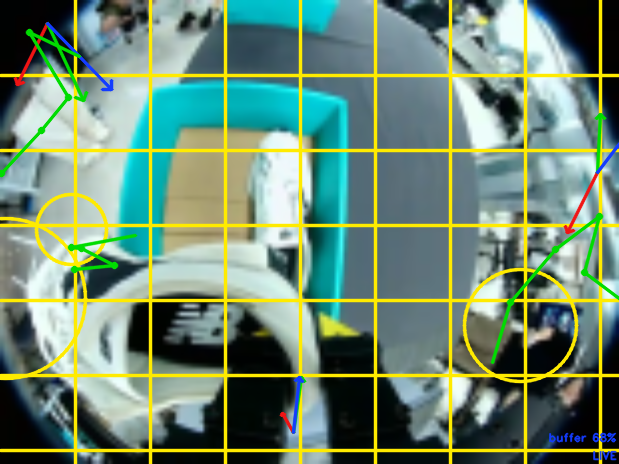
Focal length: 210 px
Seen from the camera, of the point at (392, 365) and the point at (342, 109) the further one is the point at (392, 365).
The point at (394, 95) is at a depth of 443 millimeters.
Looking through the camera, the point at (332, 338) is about 87 millimeters away.
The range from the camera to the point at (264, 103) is 264 millimeters.
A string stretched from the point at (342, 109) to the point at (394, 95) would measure 352 millimeters.
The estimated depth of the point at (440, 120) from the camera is 500 millimeters.
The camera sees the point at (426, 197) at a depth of 473 millimeters.
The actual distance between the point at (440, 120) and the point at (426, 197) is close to 322 millimeters.
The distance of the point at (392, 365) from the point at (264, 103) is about 691 millimeters.
